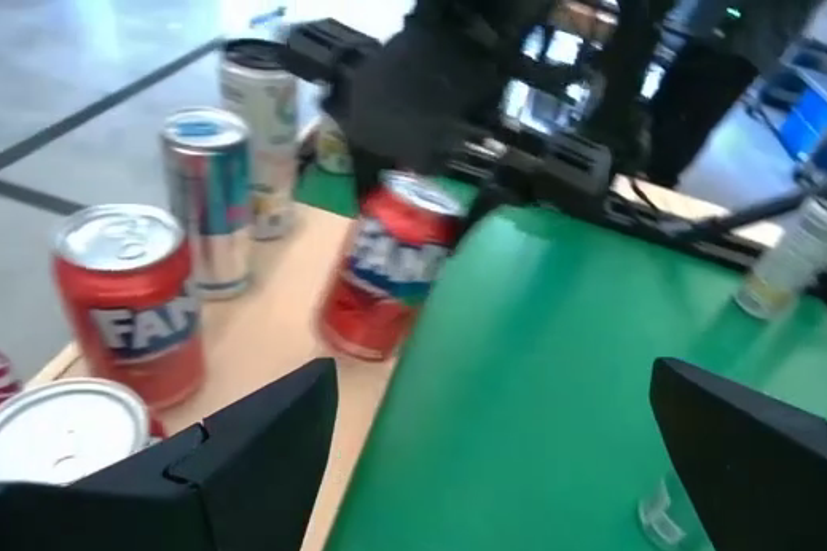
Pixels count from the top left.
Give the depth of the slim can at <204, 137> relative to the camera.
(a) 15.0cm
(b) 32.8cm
b
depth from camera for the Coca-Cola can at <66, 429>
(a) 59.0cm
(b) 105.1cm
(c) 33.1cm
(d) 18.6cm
d
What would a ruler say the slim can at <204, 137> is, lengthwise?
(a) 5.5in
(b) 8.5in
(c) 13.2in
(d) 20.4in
a
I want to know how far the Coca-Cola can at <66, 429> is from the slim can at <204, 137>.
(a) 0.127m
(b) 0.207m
b
